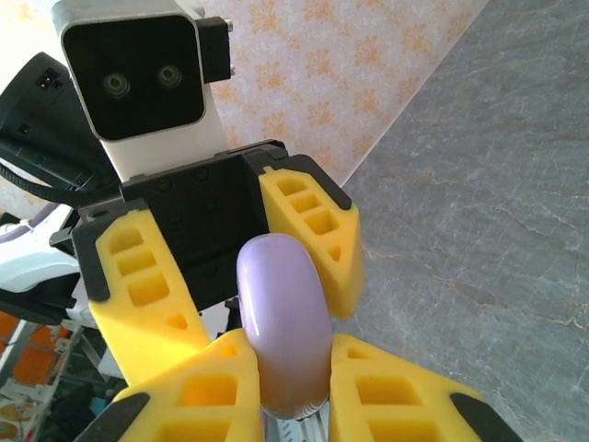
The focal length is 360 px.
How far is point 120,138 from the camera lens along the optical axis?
0.130 m

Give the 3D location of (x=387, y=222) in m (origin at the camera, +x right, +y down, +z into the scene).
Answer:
(0.137, 0.007, 0.550)

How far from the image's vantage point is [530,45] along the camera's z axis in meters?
0.478

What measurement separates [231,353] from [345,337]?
0.027 meters

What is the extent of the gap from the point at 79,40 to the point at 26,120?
0.146 metres

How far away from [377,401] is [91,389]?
3.580 metres

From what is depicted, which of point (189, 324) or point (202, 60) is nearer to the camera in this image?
point (189, 324)

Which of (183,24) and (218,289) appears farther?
(218,289)

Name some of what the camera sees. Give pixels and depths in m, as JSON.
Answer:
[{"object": "lilac case", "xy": [282, 303], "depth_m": 0.080}]

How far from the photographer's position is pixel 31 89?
21.1 cm

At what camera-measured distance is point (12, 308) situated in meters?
0.386

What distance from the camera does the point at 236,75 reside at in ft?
2.118

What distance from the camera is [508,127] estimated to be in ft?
1.464

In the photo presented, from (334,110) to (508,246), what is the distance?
44.2 cm

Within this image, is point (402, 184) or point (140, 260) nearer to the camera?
point (140, 260)

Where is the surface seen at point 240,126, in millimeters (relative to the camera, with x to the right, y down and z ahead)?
(-111, -176, 693)

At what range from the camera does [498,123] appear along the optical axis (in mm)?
463

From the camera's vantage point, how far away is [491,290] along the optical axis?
0.372 m
